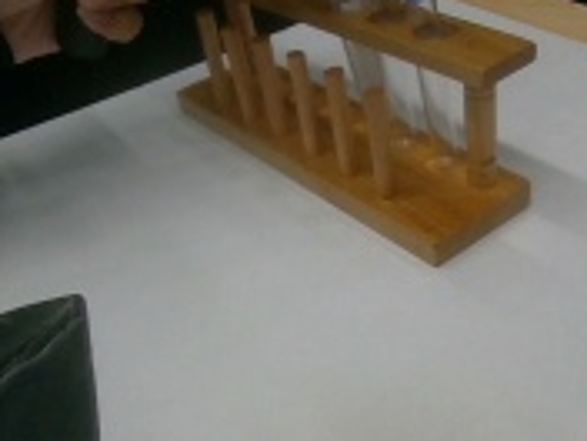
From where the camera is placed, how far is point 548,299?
0.302m

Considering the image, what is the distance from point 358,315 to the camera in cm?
31.4

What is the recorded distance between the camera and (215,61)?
0.451 meters

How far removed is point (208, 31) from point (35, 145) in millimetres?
143

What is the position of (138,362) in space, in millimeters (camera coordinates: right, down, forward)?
(-65, 61, 314)

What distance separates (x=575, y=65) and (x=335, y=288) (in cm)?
25.6

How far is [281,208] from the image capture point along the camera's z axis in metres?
0.389

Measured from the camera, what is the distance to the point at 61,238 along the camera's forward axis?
0.400 meters

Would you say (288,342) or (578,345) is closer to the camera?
(578,345)

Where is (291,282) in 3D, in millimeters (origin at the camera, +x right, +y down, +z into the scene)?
(0, 29, 340)

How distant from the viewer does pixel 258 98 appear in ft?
1.438

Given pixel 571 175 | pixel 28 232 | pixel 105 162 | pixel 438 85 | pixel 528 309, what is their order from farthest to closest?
pixel 105 162
pixel 28 232
pixel 571 175
pixel 438 85
pixel 528 309

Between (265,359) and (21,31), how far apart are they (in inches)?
8.20

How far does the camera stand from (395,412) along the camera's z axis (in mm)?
268

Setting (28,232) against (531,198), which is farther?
(28,232)

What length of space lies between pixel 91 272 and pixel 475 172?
0.642 feet

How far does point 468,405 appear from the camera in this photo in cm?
26.3
